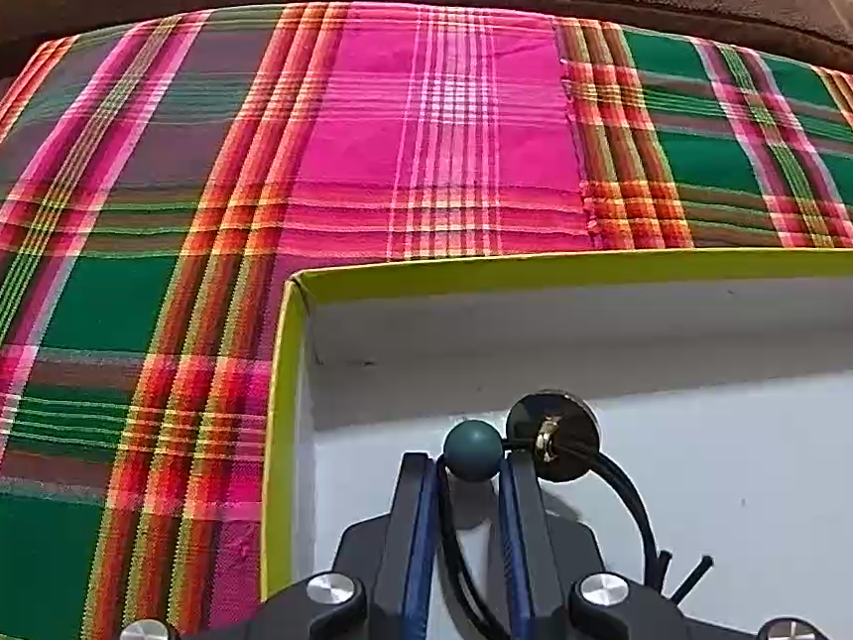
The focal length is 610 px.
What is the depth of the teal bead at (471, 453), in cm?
12.8
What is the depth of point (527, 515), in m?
0.094
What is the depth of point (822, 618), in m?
0.116
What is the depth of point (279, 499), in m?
0.100
